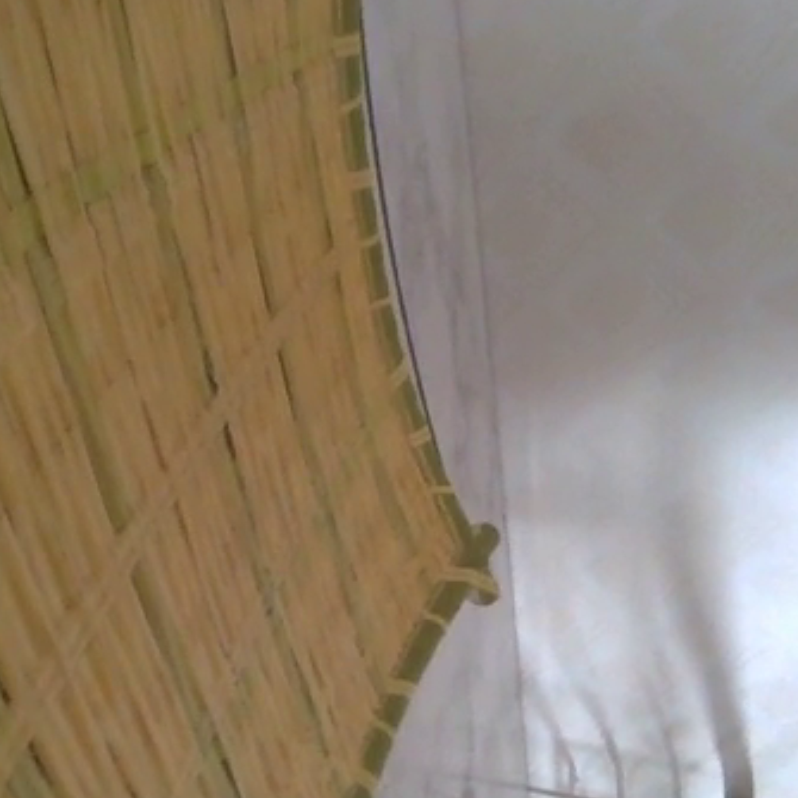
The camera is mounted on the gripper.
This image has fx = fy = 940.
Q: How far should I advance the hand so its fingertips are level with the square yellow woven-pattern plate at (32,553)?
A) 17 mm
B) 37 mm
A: B
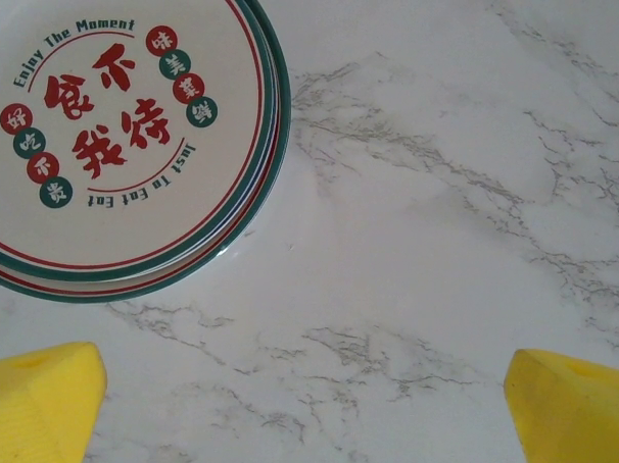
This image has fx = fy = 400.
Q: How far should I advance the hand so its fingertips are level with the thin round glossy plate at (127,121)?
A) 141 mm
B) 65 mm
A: A
